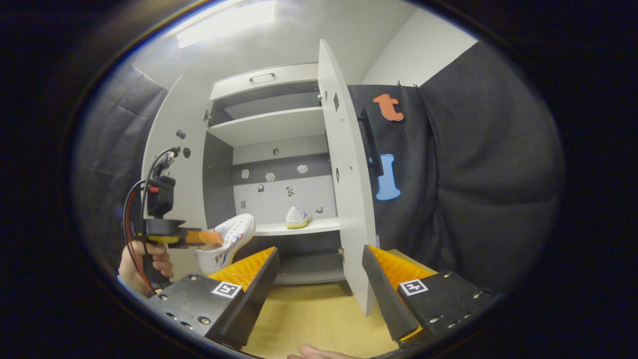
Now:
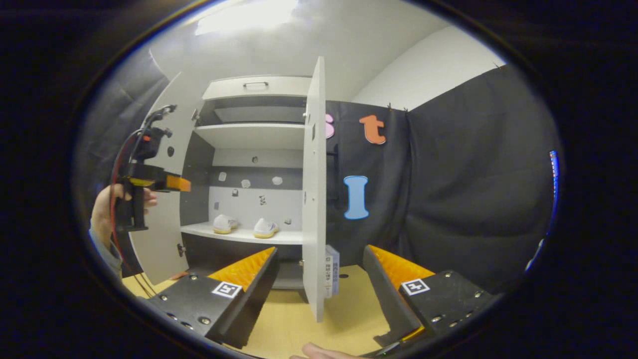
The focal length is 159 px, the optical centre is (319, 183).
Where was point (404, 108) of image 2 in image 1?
[414, 84]
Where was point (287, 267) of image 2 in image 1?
[326, 257]
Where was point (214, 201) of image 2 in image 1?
[240, 200]
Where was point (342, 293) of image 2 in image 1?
hidden
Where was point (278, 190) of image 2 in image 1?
[305, 179]
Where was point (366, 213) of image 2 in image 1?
[397, 192]
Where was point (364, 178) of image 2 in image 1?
[390, 156]
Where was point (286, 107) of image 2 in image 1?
[298, 94]
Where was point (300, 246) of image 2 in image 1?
[337, 232]
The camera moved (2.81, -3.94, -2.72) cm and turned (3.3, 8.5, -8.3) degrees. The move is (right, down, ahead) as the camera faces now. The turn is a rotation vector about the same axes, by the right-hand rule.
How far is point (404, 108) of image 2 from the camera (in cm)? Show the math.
In image 1: (414, 84)
Lens distortion: too large to triangulate
Depth by eye ≈ 117.2 cm
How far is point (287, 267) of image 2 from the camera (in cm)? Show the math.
In image 1: (326, 257)
Lens distortion: too large to triangulate
Depth by eye ≈ 58.1 cm
